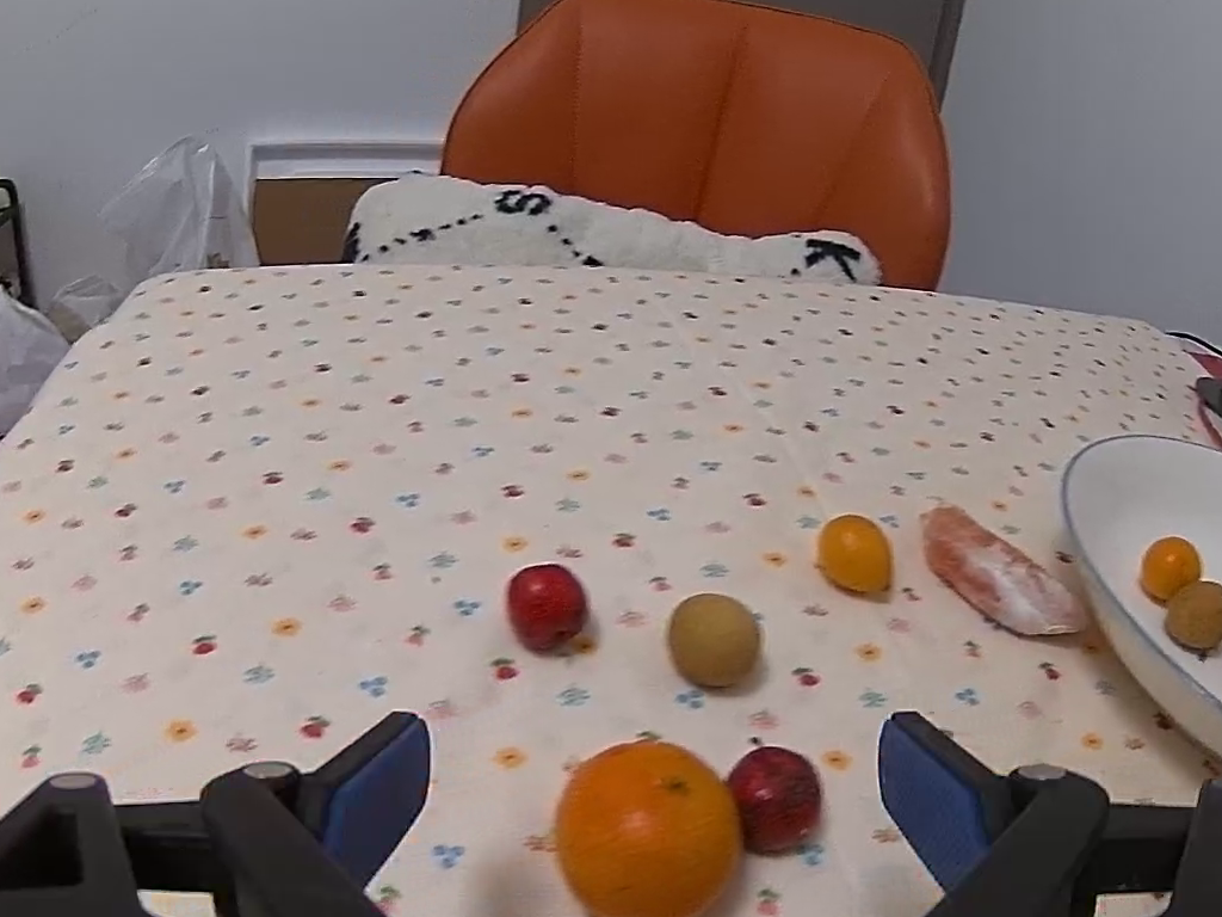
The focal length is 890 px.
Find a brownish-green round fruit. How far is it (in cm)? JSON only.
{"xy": [713, 639], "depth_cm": 24.2}
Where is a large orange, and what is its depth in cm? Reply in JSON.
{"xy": [650, 836], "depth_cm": 17.3}
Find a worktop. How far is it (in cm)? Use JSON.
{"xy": [310, 436], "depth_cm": 32.8}
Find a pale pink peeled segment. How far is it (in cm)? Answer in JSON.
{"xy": [1003, 573], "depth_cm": 28.9}
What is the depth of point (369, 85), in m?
1.456
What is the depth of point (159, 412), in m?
0.324
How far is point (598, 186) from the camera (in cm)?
82.2
